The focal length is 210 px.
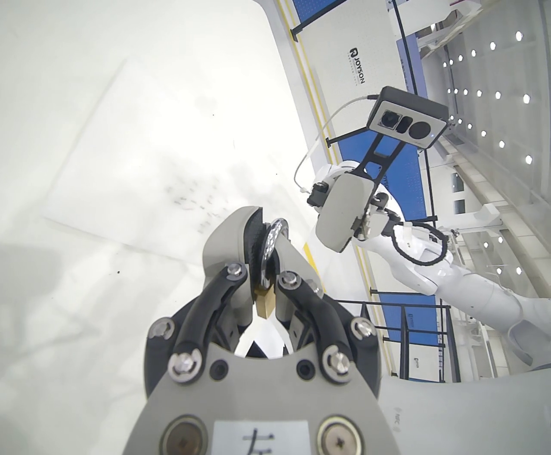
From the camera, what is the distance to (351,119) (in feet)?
8.43

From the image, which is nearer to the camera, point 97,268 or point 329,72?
point 97,268

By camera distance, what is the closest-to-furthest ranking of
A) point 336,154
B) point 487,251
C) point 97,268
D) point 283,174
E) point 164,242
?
point 97,268
point 164,242
point 283,174
point 336,154
point 487,251

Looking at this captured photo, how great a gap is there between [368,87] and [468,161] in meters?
5.35

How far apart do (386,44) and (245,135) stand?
269.5 cm

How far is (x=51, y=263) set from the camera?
0.15m

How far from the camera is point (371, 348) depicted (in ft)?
0.23

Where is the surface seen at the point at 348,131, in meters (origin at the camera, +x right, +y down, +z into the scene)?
(1.068, -1.252, 2.674)

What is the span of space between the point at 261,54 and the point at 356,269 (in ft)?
11.32

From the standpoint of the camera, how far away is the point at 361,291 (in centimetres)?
347.0

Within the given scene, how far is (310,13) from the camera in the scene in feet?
7.03

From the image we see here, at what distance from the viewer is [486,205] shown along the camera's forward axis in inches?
182.03

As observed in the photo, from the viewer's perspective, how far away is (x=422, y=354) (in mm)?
3351

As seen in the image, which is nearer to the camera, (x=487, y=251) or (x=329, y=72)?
(x=329, y=72)

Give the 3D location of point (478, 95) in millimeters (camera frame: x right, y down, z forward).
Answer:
(5347, -3342, 4682)

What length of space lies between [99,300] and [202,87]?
1.006 ft

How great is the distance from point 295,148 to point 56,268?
53.2 centimetres

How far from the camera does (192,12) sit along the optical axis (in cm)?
29.2

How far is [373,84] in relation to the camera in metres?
2.24

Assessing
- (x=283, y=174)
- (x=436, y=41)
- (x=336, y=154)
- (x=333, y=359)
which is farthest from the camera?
(x=436, y=41)

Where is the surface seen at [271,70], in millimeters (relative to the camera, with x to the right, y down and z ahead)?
(10, -378, 484)

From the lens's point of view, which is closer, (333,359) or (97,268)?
(333,359)

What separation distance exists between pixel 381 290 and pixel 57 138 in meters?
4.25
